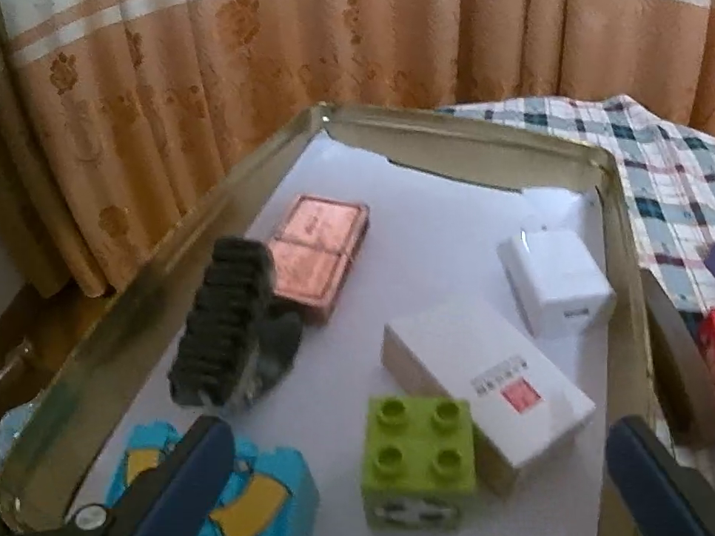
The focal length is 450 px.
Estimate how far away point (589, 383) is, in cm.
18.0
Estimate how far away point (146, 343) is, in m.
0.17
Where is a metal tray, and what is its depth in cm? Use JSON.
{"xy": [631, 259], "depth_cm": 18.1}
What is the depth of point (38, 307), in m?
0.98
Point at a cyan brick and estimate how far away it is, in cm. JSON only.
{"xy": [260, 514], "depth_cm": 11.0}
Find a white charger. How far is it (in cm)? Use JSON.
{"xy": [557, 285], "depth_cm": 19.1}
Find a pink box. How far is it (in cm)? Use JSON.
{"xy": [321, 251], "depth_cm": 21.1}
